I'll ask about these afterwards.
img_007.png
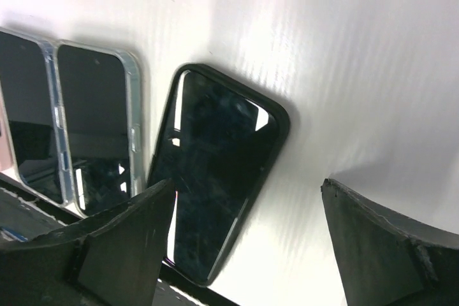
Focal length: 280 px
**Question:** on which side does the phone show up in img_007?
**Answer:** Left.

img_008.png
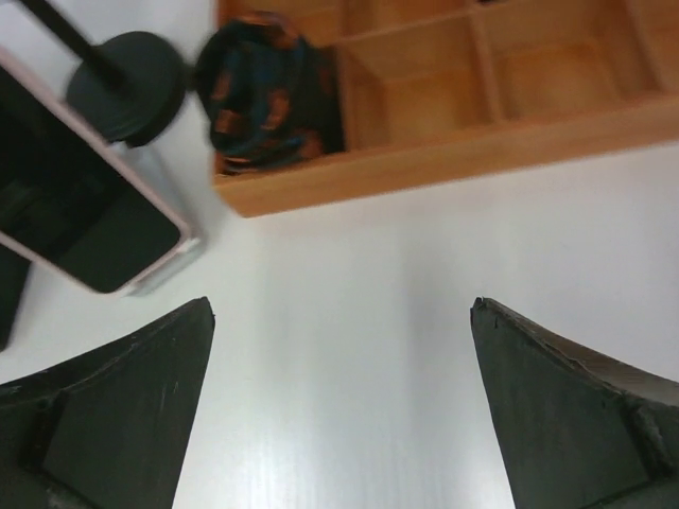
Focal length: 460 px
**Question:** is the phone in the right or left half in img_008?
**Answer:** Left.

